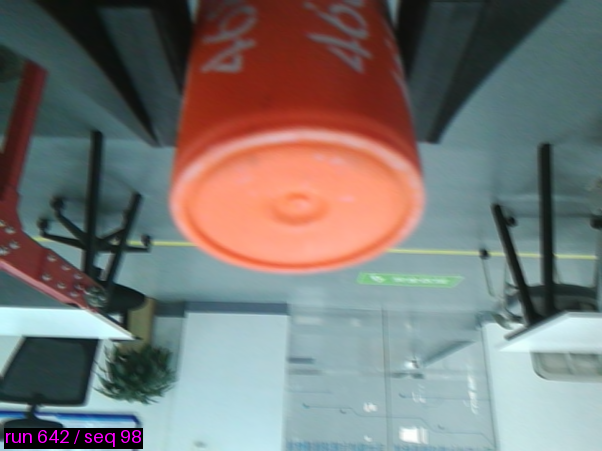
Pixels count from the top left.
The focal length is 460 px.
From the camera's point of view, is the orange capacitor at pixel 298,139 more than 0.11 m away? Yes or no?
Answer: No
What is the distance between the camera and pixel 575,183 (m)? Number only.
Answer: 2.22
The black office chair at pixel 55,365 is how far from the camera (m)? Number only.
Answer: 2.75
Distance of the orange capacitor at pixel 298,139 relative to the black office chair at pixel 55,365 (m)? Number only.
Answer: 3.13
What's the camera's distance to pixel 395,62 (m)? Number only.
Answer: 0.08
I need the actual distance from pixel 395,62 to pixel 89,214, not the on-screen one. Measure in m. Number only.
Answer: 2.05
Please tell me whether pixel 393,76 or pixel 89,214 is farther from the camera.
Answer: pixel 89,214
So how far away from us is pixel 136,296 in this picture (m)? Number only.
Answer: 2.67
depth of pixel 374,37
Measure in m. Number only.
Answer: 0.08
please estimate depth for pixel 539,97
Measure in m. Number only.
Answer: 1.67
